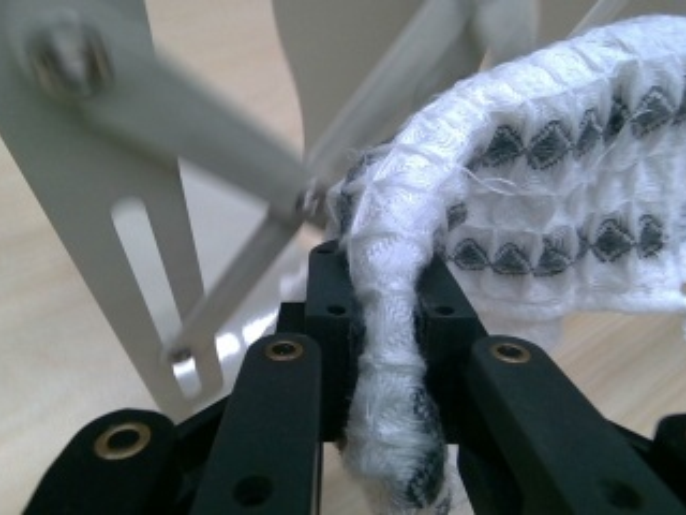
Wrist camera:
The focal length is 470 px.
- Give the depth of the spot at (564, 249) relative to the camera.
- 0.116 m
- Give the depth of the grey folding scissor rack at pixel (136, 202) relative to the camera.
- 0.087 m
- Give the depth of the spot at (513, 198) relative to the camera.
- 0.104 m
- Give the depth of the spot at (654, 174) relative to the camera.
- 0.109 m
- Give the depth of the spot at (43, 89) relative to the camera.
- 0.063 m
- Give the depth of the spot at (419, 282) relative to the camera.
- 0.087 m
